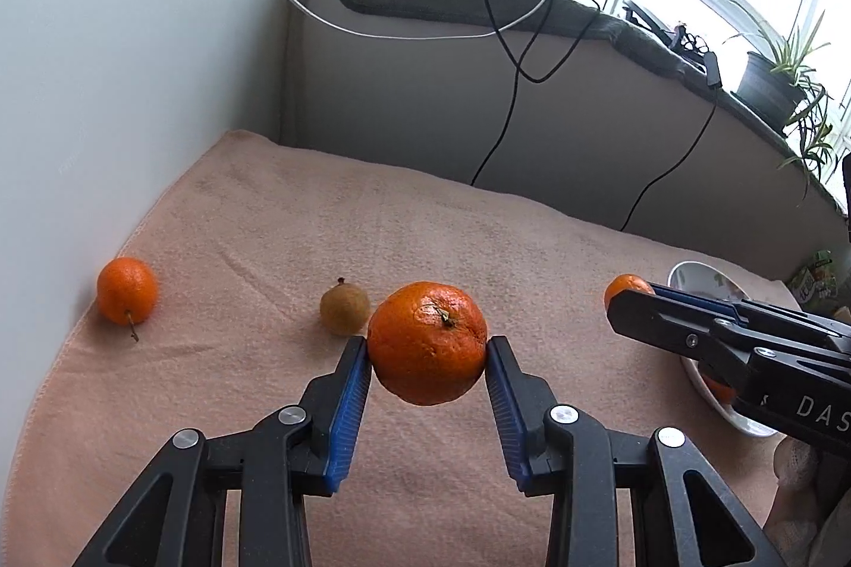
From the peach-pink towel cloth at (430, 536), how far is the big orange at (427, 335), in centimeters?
Looks like 10.0cm.
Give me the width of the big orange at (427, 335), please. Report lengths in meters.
0.037m
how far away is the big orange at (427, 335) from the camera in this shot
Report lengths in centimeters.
It's roughly 10.3cm from the lens.
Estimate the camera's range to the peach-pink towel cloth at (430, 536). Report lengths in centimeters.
Roughly 12.2cm from the viewpoint.
